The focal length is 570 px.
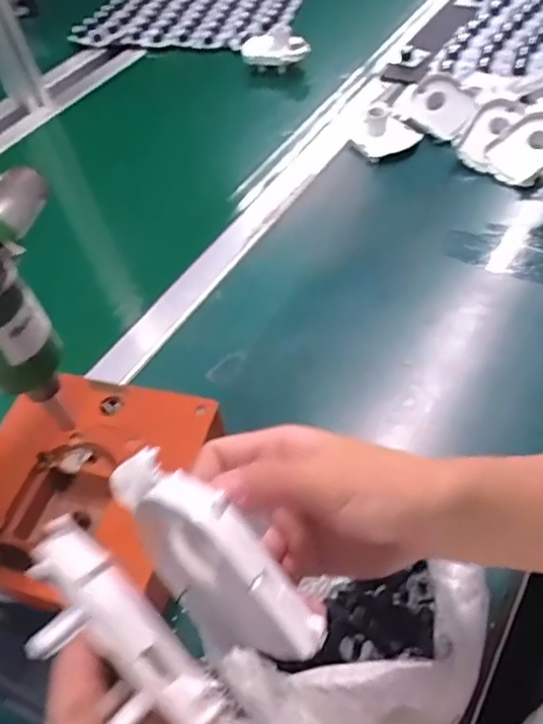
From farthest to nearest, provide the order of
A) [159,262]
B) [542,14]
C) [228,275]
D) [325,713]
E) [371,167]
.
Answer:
[159,262]
[542,14]
[371,167]
[228,275]
[325,713]

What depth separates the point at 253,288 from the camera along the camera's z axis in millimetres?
571

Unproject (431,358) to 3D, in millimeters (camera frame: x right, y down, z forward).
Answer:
(137, -3, 489)

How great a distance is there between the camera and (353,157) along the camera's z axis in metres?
0.681

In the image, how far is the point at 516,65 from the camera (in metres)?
0.726

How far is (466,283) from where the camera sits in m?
0.537

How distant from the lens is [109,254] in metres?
1.055

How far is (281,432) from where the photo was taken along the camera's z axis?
26.6cm

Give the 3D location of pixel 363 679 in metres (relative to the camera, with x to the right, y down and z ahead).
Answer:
(0.051, 0.177, 0.319)

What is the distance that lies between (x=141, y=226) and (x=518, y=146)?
638 millimetres

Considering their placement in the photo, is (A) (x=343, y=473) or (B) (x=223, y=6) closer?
(A) (x=343, y=473)

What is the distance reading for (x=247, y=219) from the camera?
662mm

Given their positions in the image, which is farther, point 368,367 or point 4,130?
point 4,130

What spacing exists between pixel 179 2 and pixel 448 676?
1.035 m

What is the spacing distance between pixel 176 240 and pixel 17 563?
767 mm

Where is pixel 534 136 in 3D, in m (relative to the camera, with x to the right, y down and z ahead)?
(0.281, -0.241, 0.611)

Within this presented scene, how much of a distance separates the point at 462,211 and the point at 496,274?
0.326 ft

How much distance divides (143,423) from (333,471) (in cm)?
19.4

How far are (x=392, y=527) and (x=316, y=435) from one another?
0.052m

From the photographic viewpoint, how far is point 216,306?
1.846ft

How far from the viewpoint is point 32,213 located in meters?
0.319

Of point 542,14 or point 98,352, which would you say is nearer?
point 542,14

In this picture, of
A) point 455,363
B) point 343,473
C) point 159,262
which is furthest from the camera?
point 159,262
